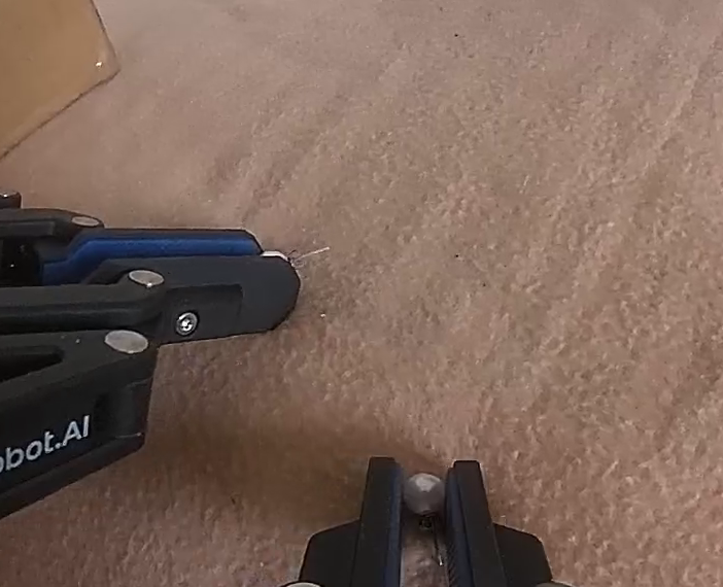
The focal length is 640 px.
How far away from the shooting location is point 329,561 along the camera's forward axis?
8.7 cm

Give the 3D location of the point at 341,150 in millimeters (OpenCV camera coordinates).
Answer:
(-6, -42, 183)

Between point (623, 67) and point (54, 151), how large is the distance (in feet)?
0.67

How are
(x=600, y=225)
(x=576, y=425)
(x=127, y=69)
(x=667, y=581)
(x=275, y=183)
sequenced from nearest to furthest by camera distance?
(x=667, y=581) < (x=576, y=425) < (x=600, y=225) < (x=275, y=183) < (x=127, y=69)

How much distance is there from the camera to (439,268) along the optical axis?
15.3cm

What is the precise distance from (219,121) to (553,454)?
0.15 meters

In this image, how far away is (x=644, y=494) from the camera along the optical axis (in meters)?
0.11

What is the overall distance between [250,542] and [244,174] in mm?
107

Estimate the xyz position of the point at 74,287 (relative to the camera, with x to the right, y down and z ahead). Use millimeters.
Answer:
(-49, -1, 101)

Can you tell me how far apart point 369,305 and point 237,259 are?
0.03 metres

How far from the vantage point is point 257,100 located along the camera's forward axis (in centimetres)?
20.6

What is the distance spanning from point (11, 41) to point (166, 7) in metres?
0.09

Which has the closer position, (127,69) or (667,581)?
(667,581)

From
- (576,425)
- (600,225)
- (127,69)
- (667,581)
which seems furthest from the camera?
(127,69)

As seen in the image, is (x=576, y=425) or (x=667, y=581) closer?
(x=667, y=581)

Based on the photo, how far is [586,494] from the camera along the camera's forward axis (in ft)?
0.38

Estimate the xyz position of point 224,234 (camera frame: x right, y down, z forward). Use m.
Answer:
(-0.033, -0.014, 0.149)

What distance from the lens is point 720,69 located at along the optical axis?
0.601ft

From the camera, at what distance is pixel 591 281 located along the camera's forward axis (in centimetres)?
14.3

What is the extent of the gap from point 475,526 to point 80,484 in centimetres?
9.4

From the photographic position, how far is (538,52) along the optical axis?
198mm

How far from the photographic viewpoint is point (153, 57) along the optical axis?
0.24 m

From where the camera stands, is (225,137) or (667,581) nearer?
(667,581)
